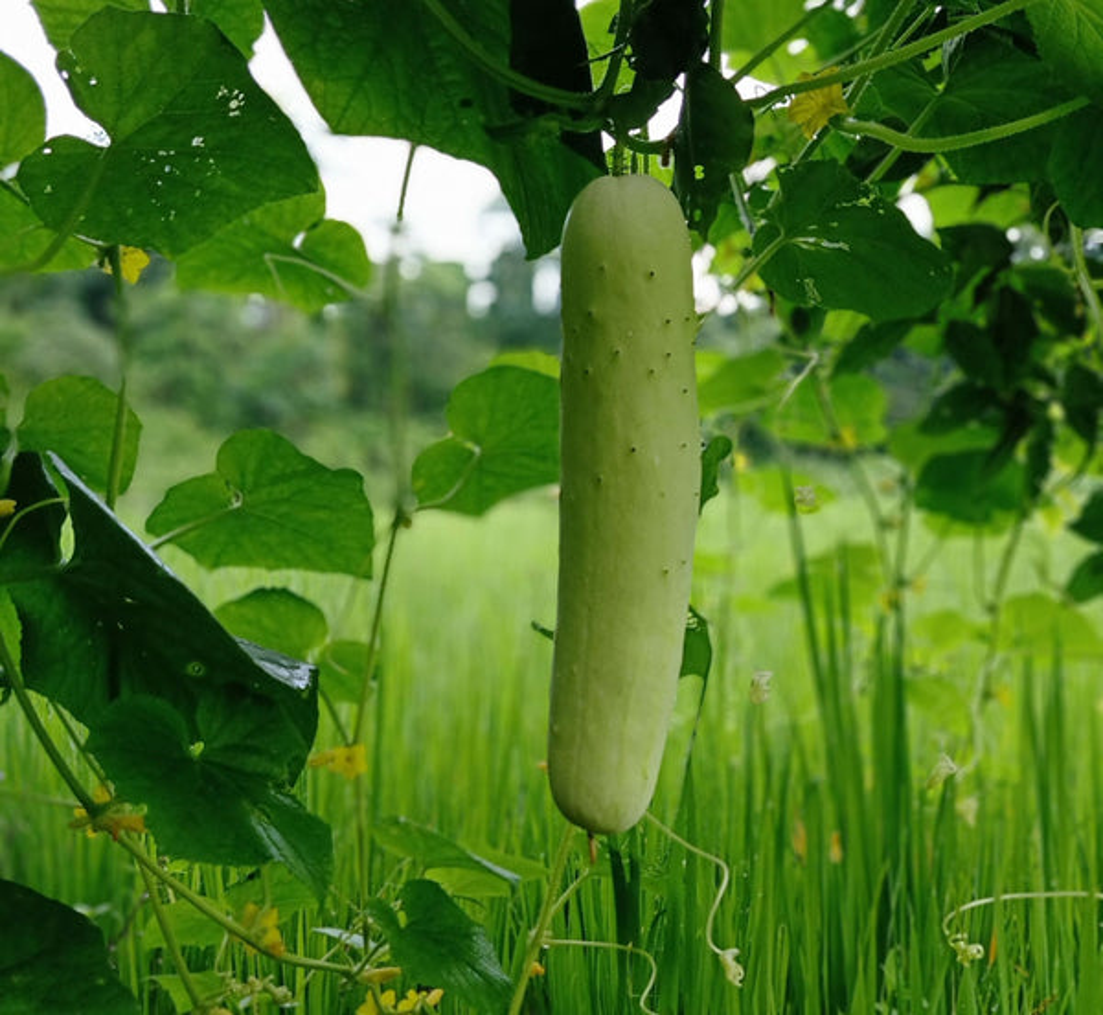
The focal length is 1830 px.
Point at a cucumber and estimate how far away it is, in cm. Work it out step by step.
Pixel: (620, 497)
Edge pixels: (609, 828), (636, 177)
Size in pixels = √((636 - 609)² + (828 - 177)²) = 652 px
Real size ≈ 22.2 cm
Distance = focal length · real size / size in pixels = 1830 · 22.2 / 652 = 62.3 cm
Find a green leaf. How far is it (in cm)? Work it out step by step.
Pixel: (162, 136)
Edge pixels: (22, 162), (298, 136)
Size in pixels = √((298 - 22)² + (162 - 136)²) = 277 px
Real size ≈ 10.7 cm
Distance = focal length · real size / size in pixels = 1830 · 10.7 / 277 = 70.7 cm
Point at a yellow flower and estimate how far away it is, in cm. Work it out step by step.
Pixel: (817, 105)
Edge pixels: (800, 127), (837, 81)
Size in pixels = √((837 - 800)² + (127 - 81)²) = 59 px
Real size ≈ 2.3 cm
Distance = focal length · real size / size in pixels = 1830 · 2.3 / 59 = 71.3 cm
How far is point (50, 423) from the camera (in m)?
0.773
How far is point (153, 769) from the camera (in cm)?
68.8
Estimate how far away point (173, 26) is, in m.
0.677
